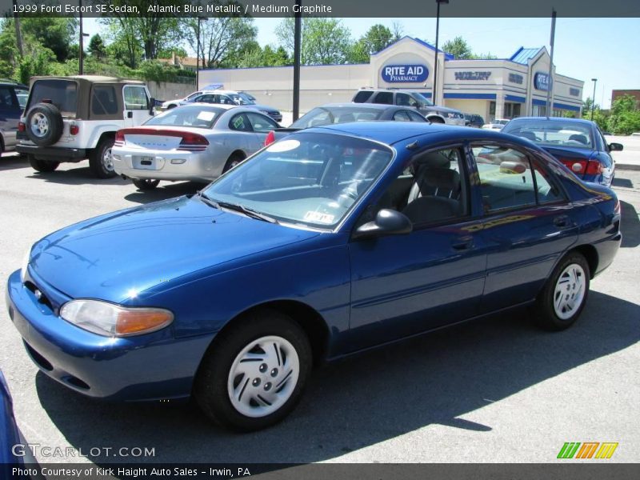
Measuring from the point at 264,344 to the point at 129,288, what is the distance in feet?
2.42

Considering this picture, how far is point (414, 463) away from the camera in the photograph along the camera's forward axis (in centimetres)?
307

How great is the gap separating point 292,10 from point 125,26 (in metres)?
65.8

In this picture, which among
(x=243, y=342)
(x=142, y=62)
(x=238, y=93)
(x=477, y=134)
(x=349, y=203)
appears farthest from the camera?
(x=142, y=62)

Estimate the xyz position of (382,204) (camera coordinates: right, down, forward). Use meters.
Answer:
(0.38, -0.22, 3.74)

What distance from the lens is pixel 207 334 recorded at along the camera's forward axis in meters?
2.96

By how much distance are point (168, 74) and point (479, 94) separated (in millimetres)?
32040

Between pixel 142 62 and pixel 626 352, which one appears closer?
pixel 626 352

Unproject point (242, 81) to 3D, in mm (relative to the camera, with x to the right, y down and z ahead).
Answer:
(-7475, -15376, 59656)

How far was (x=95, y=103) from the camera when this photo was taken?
11.8m

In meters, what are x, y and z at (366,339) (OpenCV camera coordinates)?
(0.28, 0.59, 3.66)

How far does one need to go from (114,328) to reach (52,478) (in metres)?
0.73

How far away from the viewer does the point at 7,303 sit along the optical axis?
3.52m

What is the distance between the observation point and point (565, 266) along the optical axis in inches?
191

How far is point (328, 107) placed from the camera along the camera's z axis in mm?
10320

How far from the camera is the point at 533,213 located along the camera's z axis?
14.9ft

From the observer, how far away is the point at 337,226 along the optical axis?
11.6ft

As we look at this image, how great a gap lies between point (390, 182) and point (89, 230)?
1859mm

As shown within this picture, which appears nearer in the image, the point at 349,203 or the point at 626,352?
the point at 349,203

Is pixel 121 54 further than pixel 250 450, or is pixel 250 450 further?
pixel 121 54

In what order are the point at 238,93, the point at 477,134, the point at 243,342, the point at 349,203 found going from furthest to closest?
1. the point at 238,93
2. the point at 477,134
3. the point at 349,203
4. the point at 243,342

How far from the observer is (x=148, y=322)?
2844 millimetres

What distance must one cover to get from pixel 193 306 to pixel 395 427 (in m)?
1.34
